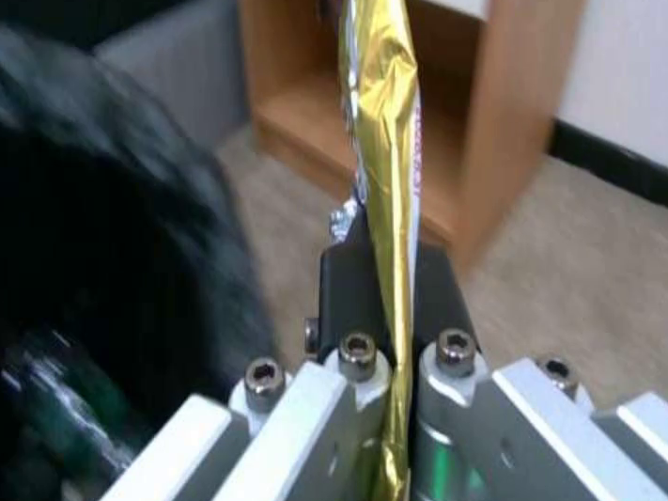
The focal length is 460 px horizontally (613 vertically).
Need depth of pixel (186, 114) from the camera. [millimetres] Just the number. 729
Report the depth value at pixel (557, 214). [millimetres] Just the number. 689
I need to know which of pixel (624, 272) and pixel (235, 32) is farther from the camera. pixel (235, 32)
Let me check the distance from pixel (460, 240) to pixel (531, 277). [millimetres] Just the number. 124
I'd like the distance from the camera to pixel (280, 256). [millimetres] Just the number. 632
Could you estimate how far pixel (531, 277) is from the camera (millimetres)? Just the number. 618
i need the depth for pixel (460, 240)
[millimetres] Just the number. 571
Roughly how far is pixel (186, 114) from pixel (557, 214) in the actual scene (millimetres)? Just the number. 588
